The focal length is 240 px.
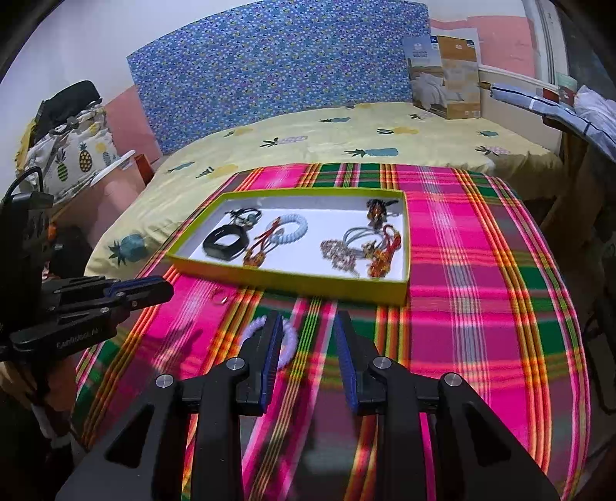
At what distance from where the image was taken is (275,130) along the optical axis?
42.38 inches

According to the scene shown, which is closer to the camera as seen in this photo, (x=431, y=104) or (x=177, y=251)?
(x=177, y=251)

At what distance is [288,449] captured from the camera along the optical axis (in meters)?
0.127

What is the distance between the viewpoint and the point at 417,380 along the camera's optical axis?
0.230 feet

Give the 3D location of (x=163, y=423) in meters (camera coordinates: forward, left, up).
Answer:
(0.046, 0.041, -0.047)

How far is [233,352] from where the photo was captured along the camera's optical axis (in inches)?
7.61

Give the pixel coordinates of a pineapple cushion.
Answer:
(77, 158)

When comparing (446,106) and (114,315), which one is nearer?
(114,315)

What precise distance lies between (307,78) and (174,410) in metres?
1.555

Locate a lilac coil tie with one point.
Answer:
[287,341]

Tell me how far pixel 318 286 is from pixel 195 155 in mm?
1170

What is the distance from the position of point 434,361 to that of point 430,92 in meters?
1.514

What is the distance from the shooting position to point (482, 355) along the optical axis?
0.474ft

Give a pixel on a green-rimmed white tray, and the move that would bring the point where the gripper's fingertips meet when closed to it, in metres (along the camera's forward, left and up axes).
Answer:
(402, 287), offset (0.052, -0.077, 0.013)

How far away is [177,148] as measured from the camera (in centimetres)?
128.1

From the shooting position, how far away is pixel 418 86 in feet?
3.565

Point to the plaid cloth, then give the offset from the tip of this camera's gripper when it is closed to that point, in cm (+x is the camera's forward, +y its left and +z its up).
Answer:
(481,308), offset (4.4, -16.2, -1.0)

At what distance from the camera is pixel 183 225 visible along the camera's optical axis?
37.7 cm

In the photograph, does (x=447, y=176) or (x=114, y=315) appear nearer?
(x=114, y=315)

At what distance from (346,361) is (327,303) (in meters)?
0.130

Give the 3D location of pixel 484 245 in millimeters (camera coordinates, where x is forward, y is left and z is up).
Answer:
(226, -213, 16)
